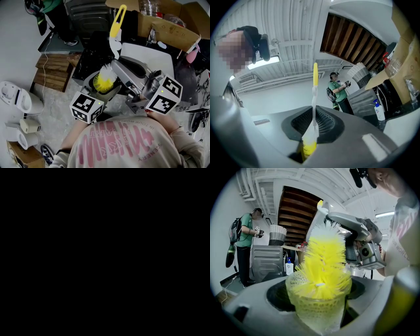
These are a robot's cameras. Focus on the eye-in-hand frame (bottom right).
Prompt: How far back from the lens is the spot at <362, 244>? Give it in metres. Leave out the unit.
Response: 0.115

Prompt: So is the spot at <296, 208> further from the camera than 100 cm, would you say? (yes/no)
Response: Yes

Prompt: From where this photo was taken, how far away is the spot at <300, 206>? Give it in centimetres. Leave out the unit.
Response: 128.5

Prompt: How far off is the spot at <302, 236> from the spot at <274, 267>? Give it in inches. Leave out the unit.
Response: 84.0

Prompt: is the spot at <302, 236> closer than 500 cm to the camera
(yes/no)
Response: Yes

